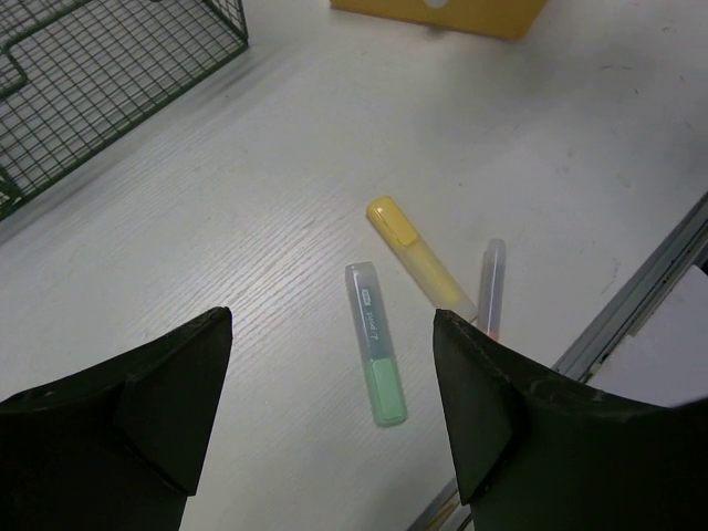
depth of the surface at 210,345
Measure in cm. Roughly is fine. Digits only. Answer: 13
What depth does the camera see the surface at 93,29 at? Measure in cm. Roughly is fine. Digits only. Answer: 37
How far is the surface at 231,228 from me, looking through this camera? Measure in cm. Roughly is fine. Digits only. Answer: 34
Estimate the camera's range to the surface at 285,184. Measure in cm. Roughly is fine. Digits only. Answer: 35
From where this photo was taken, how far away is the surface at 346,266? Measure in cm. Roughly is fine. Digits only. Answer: 33
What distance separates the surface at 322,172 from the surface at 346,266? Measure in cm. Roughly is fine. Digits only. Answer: 8
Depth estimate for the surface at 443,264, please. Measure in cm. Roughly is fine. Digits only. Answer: 34
